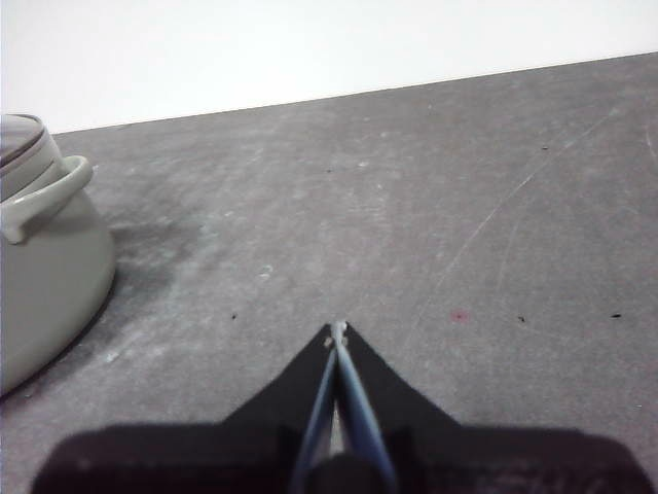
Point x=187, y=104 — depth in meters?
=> 0.811 m
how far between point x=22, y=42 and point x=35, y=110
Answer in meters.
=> 0.123 m
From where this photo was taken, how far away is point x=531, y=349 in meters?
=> 0.264 m
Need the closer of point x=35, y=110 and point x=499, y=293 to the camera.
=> point x=499, y=293
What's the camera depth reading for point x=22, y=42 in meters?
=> 0.790 m
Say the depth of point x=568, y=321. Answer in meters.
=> 0.276 m
